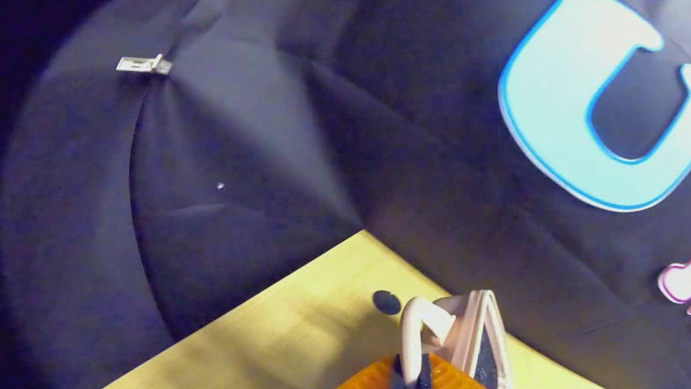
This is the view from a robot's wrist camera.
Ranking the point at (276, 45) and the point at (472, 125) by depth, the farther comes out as the point at (276, 45).
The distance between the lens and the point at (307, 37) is 397 mm.
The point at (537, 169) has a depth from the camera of 277 mm.
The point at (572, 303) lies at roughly 299 mm from the camera.
